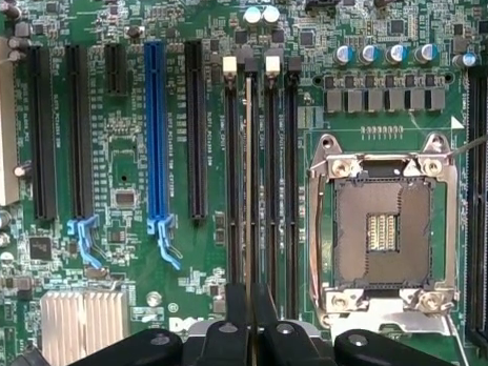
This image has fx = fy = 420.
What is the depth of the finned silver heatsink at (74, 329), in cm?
22.0
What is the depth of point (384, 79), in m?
0.212
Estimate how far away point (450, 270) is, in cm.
21.5
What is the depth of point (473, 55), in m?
0.202
